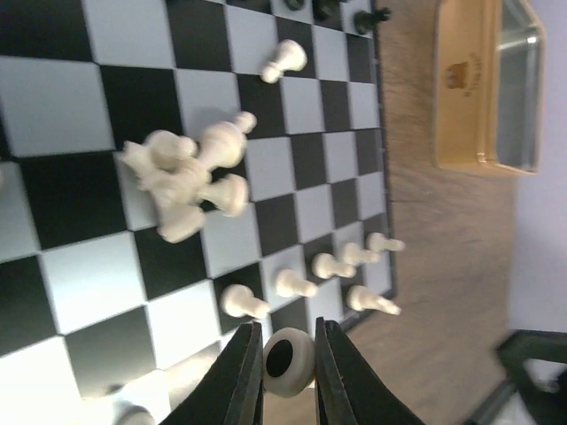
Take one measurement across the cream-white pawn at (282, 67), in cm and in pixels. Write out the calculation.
Real size ≈ 2.3 cm
Opposite edges: (273, 82), (298, 45)
Size in the image = √((298 − 273)² + (82 − 45)²) = 45 px
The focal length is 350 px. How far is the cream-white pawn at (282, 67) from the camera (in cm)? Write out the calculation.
Depth = focal length × real size ÷ size in the image = 350 × 2.3 ÷ 45 = 17.9 cm
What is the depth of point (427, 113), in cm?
35.3
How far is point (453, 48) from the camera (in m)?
0.35
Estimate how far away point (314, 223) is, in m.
0.22
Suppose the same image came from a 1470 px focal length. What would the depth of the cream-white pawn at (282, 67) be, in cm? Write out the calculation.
Depth = focal length × real size ÷ size in the image = 1470 × 2.3 ÷ 45 = 75.1 cm
